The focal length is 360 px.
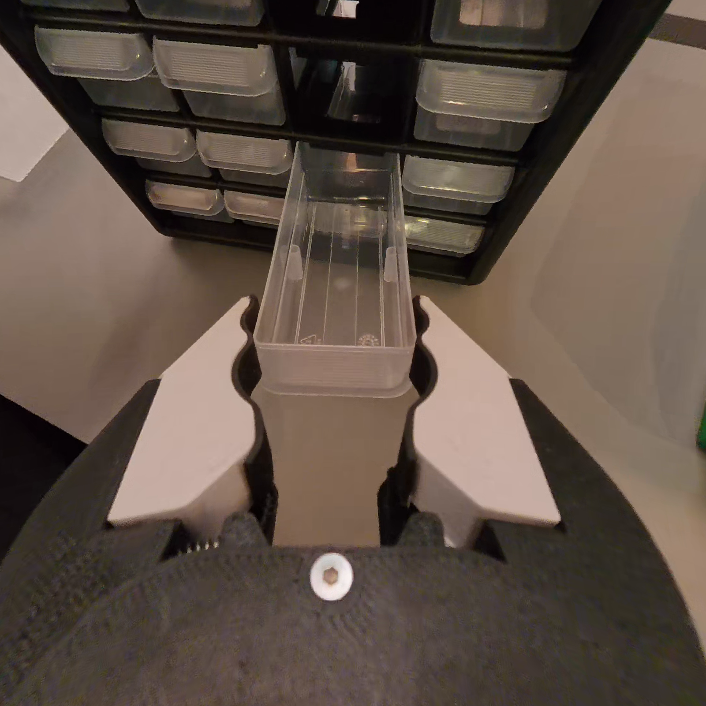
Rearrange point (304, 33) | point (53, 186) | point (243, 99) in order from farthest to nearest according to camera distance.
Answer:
1. point (53, 186)
2. point (243, 99)
3. point (304, 33)

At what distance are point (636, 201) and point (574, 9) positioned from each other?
24.2cm

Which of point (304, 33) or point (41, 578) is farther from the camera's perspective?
point (304, 33)

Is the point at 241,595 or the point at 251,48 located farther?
the point at 251,48

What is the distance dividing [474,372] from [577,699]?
61 millimetres

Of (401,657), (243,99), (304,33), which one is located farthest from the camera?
(243,99)

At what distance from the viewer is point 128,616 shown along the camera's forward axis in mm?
46

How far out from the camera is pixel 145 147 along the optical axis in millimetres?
198

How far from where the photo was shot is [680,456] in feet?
0.79

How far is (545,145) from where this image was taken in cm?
15.6

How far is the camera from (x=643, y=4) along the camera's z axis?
0.345 feet

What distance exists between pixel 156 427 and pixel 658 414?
29.8 centimetres

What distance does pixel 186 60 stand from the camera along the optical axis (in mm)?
148

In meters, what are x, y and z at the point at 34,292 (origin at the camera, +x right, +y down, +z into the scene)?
(-0.266, -0.052, 0.278)

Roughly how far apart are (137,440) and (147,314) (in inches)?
9.38

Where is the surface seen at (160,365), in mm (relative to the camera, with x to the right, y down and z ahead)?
(-146, 7, 259)

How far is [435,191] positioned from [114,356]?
0.833 feet

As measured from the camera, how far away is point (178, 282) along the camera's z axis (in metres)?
0.28

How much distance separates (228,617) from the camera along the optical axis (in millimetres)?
47

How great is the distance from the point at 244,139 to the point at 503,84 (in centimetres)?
13.2

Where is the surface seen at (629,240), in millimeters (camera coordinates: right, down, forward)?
(216, -92, 288)

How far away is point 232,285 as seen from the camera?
27.9 cm

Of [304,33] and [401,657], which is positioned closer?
[401,657]
